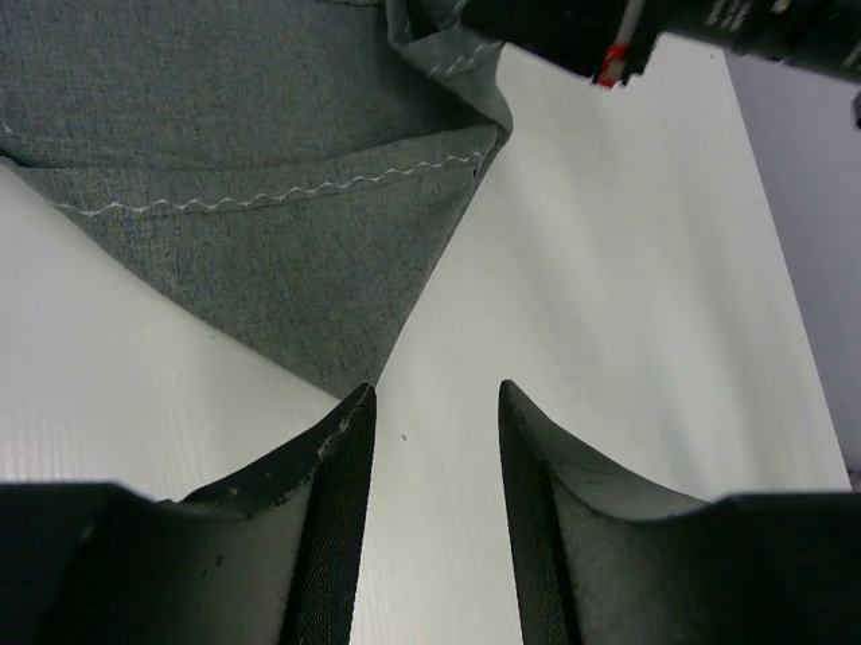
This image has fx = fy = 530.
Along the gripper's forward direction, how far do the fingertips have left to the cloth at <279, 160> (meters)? 0.221 meters.
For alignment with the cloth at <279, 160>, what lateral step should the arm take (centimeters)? Left by 10.2 centimeters.
